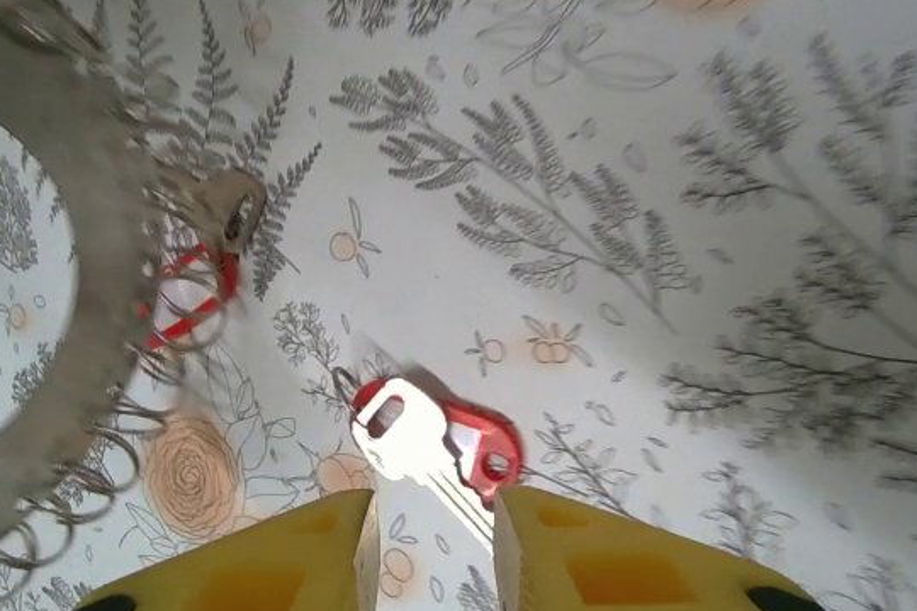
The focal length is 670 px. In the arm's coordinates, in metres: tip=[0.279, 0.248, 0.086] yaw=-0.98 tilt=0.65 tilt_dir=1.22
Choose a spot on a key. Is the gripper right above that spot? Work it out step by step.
Key: at (401, 443)
Where the gripper would land: (559, 430)
Offset right in the image ≈ -0.042 m
Offset up in the image ≈ -0.005 m
Image right, in the arm's axes = (cos(yaw), sin(yaw)) = (cos(-0.98), sin(-0.98)) = (0.557, -0.830)
Image up, in the arm's axes = (-sin(yaw), cos(yaw)) = (0.830, 0.557)
Move = offset right * image right + offset up * image up = -0.042 * (0.557, -0.830) + (-0.005) * (0.830, 0.557) = (-0.028, 0.032) m
Goal = tip + move = (0.279, 0.248) + (-0.028, 0.032) = (0.251, 0.280) m
Length of the move = sqrt((-0.028)^2 + 0.032^2) = 0.043 m
Lined up (within 0.02 m)? 0.043 >= 0.02, so no
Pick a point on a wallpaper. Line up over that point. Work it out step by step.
Wallpaper: at (601, 129)
Where the gripper would land: (559, 430)
Offset right in the image ≈ 0.013 m
Offset up in the image ≈ 0.072 m
Image right, in the arm's axes = (cos(yaw), sin(yaw)) = (cos(-0.98), sin(-0.98)) = (0.557, -0.830)
Image up, in the arm's axes = (-sin(yaw), cos(yaw)) = (0.830, 0.557)
Move = offset right * image right + offset up * image up = 0.013 * (0.557, -0.830) + 0.072 * (0.830, 0.557) = (0.067, 0.029) m
Goal = tip + move = (0.279, 0.248) + (0.067, 0.029) = (0.346, 0.277) m
Length of the move = sqrt(0.067^2 + 0.029^2) = 0.073 m
Already lined up (within 0.02 m)? 0.073 >= 0.02, so no
